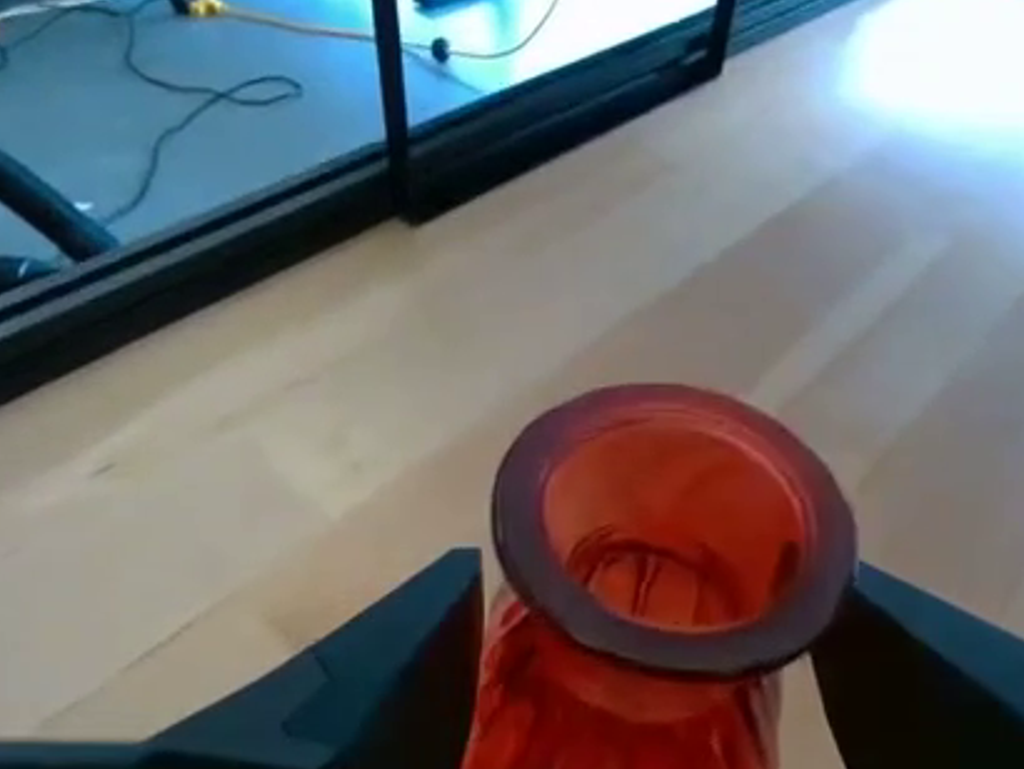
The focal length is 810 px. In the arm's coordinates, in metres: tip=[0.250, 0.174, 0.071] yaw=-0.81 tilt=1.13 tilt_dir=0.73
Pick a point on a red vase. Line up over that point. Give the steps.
Red vase: at (673, 520)
Where the gripper would land: (641, 581)
Offset right in the picture ≈ 0.003 m
Offset up in the picture ≈ 0.005 m
Picture right, in the arm's axes = (cos(yaw), sin(yaw)) = (cos(-0.81), sin(-0.81)) = (0.689, -0.724)
Picture up, in the arm's axes = (-sin(yaw), cos(yaw)) = (0.724, 0.689)
Move = offset right * picture right + offset up * picture up = 0.003 * (0.689, -0.724) + 0.005 * (0.724, 0.689) = (0.006, 0.001) m
New position = tip + move = (0.250, 0.174) + (0.006, 0.001) = (0.256, 0.175) m
Length of the move = sqrt(0.006^2 + 0.001^2) = 0.006 m
Lined up already (within 0.02 m)? 0.006 < 0.02, so yes
